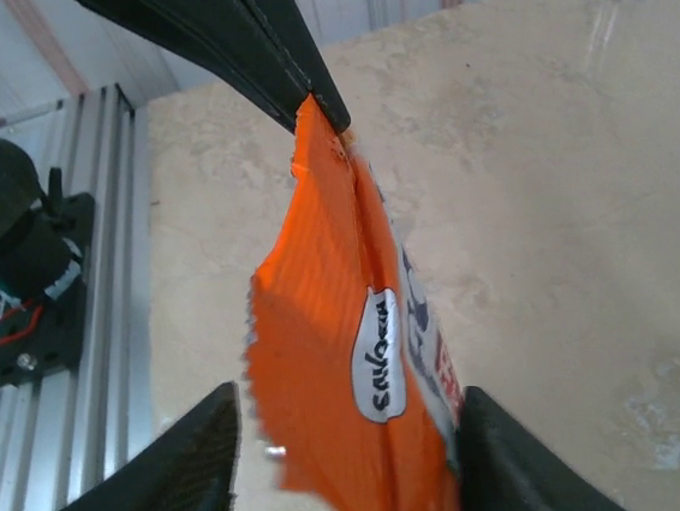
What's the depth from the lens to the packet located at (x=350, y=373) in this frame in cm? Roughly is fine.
7
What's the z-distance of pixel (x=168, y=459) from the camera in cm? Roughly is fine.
7
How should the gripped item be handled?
Gently, without crushing or tearing it.
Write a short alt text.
A gripper holds up an orange packet above a beige surface beside a metal rail.
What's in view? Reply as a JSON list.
["orange packet", "black gripper fingers", "beige surface", "metal rail", "black device", "red wire"]
